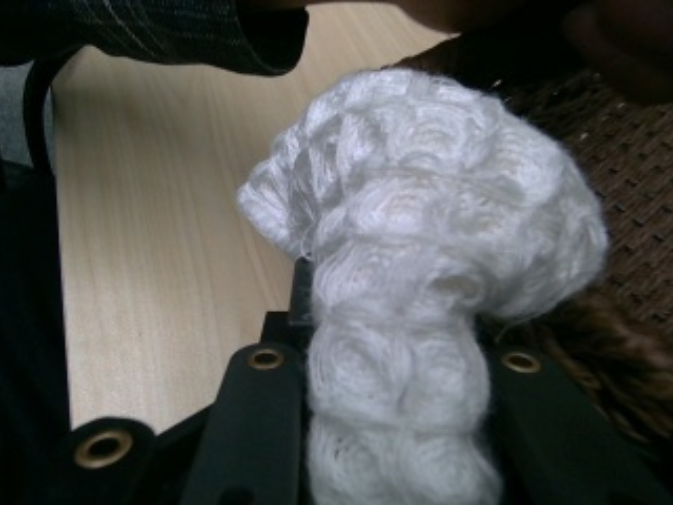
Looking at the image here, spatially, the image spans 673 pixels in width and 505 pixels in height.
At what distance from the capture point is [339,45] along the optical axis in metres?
0.311

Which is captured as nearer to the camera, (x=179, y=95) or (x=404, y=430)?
(x=404, y=430)

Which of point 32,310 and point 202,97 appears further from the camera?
point 202,97

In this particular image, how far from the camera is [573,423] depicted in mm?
60

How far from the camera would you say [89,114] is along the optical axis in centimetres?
24.0

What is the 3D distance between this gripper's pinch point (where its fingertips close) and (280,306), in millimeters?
94

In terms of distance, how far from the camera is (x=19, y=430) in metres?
0.203

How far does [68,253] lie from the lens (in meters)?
0.196

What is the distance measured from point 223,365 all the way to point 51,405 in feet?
0.323

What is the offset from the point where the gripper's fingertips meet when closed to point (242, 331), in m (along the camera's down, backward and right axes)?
(0.027, -0.079, -0.044)

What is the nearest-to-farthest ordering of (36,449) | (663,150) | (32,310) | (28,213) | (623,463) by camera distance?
(623,463) < (36,449) < (32,310) < (28,213) < (663,150)

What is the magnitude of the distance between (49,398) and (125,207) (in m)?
0.099

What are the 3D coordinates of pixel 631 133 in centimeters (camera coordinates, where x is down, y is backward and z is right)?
(-7.6, -29.8, 19.0)

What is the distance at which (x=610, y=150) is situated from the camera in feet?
0.943

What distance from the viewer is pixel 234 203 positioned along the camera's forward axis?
0.741ft

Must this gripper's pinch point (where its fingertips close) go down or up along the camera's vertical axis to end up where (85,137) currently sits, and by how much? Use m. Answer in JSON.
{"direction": "up", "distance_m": 0.066}

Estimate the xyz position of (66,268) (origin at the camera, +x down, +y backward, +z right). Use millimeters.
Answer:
(7, -191, -116)

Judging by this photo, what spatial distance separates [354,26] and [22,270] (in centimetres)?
26.5

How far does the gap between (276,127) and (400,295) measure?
21.2cm

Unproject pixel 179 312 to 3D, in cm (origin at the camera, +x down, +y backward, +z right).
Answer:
(2.5, -19.1, -6.6)

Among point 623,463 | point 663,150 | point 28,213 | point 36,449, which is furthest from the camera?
point 663,150

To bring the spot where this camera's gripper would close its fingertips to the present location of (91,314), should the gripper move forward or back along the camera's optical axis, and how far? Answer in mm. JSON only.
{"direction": "forward", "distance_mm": 71}

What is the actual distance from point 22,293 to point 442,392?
0.814 feet

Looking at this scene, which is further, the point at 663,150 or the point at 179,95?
the point at 663,150

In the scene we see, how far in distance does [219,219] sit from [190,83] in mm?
101

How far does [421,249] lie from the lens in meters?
0.066

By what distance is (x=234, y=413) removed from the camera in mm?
61
